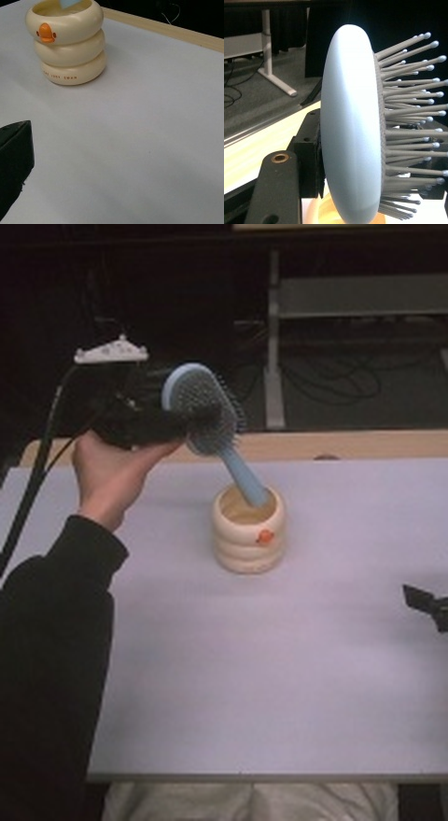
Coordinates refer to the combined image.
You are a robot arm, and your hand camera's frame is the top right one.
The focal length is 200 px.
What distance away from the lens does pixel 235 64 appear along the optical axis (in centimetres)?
191.3

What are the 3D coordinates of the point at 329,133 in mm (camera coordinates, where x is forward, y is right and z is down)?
(65, -2, 7)

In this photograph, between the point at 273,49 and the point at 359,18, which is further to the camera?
the point at 273,49

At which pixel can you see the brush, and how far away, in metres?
(351, 126), 0.060 metres

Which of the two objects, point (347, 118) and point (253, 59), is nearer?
point (347, 118)

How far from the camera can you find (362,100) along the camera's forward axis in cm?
6.1

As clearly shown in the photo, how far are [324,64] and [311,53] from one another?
0.13 meters

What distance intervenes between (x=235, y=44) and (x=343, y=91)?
5.543 ft

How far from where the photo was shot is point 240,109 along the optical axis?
1462 millimetres

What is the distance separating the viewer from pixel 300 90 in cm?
176.8

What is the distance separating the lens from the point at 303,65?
211.9 cm

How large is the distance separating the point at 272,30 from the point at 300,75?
514 millimetres

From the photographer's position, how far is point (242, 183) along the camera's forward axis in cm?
34.3

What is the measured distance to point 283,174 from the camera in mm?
64

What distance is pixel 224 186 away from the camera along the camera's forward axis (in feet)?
1.12

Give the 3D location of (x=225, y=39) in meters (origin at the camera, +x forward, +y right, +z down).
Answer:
(1.435, -0.764, -0.501)

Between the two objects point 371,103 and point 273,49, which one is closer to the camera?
point 371,103

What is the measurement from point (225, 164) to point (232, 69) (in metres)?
1.69
